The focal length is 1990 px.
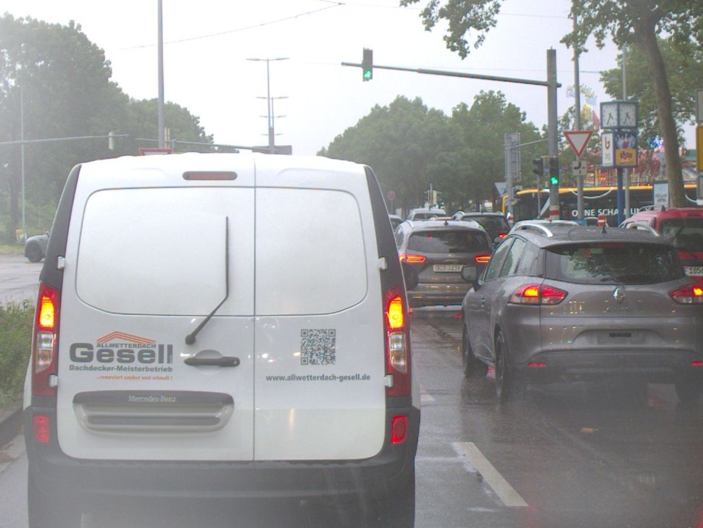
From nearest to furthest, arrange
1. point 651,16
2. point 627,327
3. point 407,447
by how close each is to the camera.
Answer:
1. point 407,447
2. point 627,327
3. point 651,16

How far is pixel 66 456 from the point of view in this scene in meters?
8.27

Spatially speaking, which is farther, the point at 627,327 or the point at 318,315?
the point at 627,327

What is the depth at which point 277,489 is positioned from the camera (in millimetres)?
8246

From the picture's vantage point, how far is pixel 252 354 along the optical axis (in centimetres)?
828

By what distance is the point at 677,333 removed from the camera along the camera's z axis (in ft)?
50.3

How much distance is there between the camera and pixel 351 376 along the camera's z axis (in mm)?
8347

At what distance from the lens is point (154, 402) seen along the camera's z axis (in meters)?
8.29

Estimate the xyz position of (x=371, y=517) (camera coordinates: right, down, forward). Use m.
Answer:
(0.09, 1.10, 8.72)

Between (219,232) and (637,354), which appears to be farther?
(637,354)

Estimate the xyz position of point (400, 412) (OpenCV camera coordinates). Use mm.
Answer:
(207, 618, 8369)

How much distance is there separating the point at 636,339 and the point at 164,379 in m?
7.69

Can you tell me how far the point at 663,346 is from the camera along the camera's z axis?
15357 mm

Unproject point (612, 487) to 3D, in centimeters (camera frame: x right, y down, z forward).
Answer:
(200, 170, 1537)

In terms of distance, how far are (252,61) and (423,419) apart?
1.65 meters

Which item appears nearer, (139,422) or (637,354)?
(139,422)

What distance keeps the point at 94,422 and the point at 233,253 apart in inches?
36.0

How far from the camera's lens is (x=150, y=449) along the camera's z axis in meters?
8.28

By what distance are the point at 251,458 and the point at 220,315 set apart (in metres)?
0.60

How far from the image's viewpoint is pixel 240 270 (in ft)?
27.2

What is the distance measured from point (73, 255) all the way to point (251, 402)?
3.26 ft

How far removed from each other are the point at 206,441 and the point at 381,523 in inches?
34.7

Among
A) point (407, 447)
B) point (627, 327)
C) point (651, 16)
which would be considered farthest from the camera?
point (651, 16)
